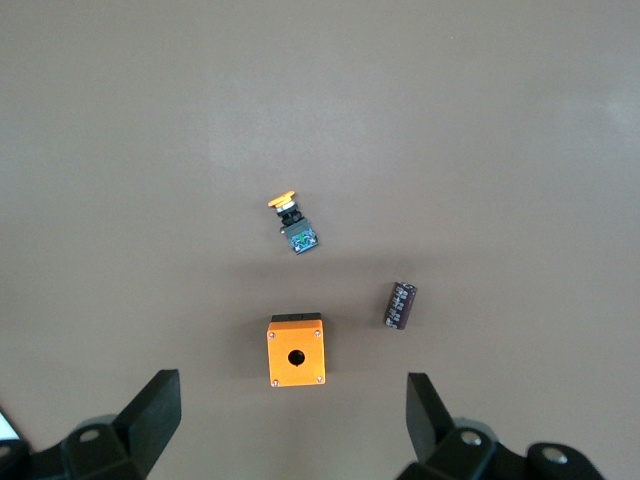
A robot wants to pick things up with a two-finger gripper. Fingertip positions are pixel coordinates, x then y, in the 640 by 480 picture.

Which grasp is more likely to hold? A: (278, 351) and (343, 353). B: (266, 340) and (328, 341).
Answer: B

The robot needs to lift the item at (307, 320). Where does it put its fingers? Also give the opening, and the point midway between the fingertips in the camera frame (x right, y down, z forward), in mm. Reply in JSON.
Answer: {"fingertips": [[264, 349], [330, 345]], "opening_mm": 90, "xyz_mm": [-35, 146, 532]}

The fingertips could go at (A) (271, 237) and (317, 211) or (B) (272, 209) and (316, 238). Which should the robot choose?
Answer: A

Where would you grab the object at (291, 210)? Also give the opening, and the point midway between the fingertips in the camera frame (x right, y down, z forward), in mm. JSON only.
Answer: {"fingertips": [[274, 232], [312, 213]], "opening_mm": 58, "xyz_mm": [-39, -26, 532]}

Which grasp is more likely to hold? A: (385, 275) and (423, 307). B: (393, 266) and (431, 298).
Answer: A

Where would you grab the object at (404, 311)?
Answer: [[382, 298], [414, 307]]

